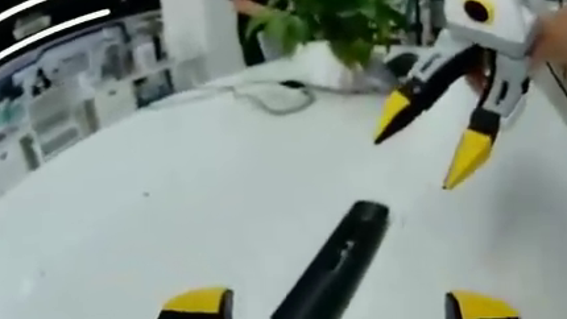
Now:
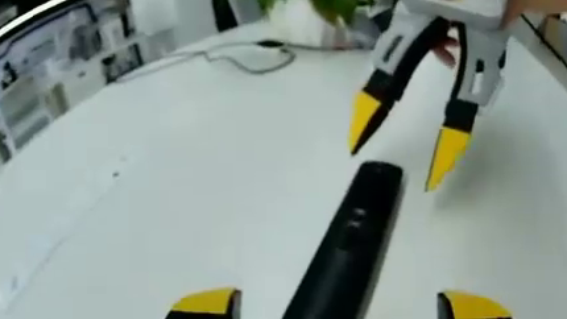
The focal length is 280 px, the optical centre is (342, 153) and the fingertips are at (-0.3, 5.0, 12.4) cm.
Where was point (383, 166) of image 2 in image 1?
[374, 207]
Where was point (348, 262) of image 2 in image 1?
[331, 281]
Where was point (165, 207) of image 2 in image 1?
[181, 227]
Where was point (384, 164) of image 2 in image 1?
[375, 204]
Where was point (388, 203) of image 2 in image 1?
[372, 237]
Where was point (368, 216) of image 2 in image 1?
[353, 247]
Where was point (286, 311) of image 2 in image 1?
[277, 313]
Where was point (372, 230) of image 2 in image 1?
[353, 259]
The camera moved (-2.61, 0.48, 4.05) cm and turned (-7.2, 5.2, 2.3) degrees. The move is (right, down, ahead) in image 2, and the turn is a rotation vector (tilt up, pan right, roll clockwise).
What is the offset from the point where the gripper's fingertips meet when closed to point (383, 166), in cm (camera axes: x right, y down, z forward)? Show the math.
Same point in image 1: (374, 207)
Lens distortion: small
With the camera's turn undone = (374, 207) rotated by (7.2, -5.2, -2.3) degrees = (350, 170)
Shift in x = 350 - 383 = -33 px
Pixels from centre = 350 - 342 = 8 px
Depth = (focal length * move right - pixels from centre * move ahead) / shift = (280 * (-2.61) - 8 * 4.05) / (-33) = (-730.8 - 32.4) / (-33) = -763.2 / (-33) = 23.1 cm
Right of the camera = (x - centre x) * depth / focal length = (383 - 342) * 23.1 / 280 = 3.4 cm
Down from the camera = (y - centre y) * depth / focal length = (166 - 153) * 23.1 / 280 = 1.1 cm
Offset = (right, down, depth) - fingertips = (3.4, 1.1, 23.1) - (-0.3, 5.0, 12.4) = (3.7, -3.9, 10.7) cm
Between the fingers? no
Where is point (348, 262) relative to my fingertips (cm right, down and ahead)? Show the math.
Same point in image 1: (331, 281)
Lens distortion: small
With the camera's turn undone = (331, 281) rotated by (7.2, -5.2, -2.3) degrees = (311, 242)
Shift in x = 311 - 348 = -37 px
Pixels from centre = 311 - 342 = -31 px
Depth = (focal length * move right - pixels from centre * move ahead) / shift = (280 * (-2.61) - (-31) * 4.05) / (-37) = (-730.8 - (-125.55)) / (-37) = -605.25 / (-37) = 16.4 cm
Right of the camera ~ 0.4 cm
Down from the camera ~ 6.8 cm
Offset = (right, down, depth) - fingertips = (0.4, 6.8, 16.4) - (-0.3, 5.0, 12.4) = (0.7, 1.8, 4.0) cm
Between the fingers? no
